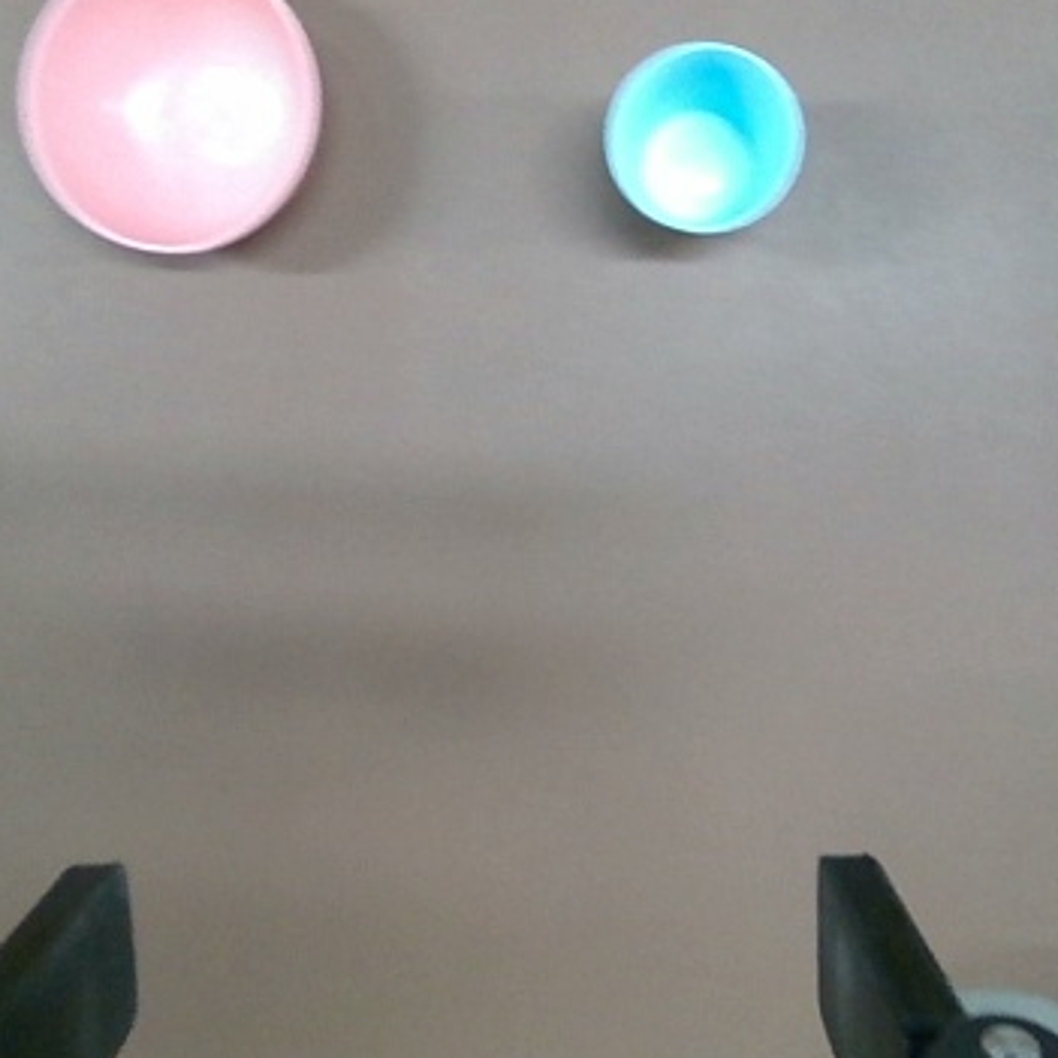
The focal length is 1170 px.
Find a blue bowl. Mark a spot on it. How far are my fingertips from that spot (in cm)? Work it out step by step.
Where the fingertips would meet: at (479, 872), depth ≈ 16.4 cm
Blue bowl: at (706, 119), depth ≈ 54.3 cm
Forward = object depth − fingertip depth = 54.3 − 16.4 = 37.9 cm
Right of the fingertips ≈ 8.1 cm
Down from the fingertips ≈ -21.3 cm
Distance = √(forward² + right² + down²) = √(37.9² + 8.1² + (-21.3)²) = 44.2 cm
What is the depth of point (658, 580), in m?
0.571
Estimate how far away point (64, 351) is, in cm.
58.7
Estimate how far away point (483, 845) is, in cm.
59.1
